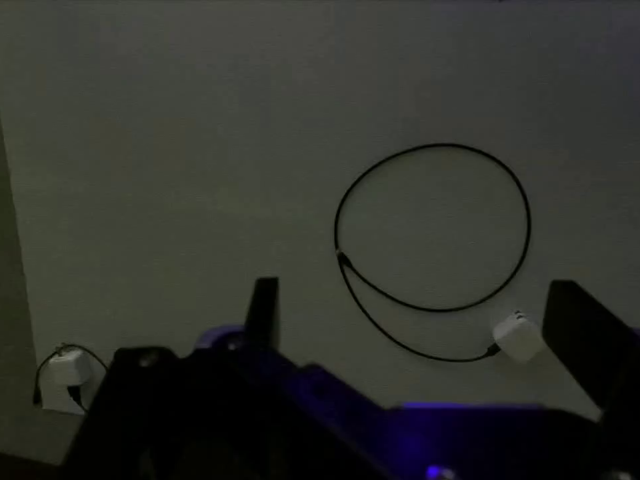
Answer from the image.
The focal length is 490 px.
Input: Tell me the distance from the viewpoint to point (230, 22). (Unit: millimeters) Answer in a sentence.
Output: The estimated depth of point (230, 22) from the camera is 558 mm.
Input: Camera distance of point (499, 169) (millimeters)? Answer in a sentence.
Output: The estimated depth of point (499, 169) from the camera is 539 mm.
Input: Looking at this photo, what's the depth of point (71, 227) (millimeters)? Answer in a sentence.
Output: The depth of point (71, 227) is 673 mm.
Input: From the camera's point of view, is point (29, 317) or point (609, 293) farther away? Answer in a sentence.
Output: Of point (609, 293) and point (29, 317), the more remote from the camera is point (29, 317).
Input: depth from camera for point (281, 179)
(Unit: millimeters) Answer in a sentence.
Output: The depth of point (281, 179) is 593 mm.
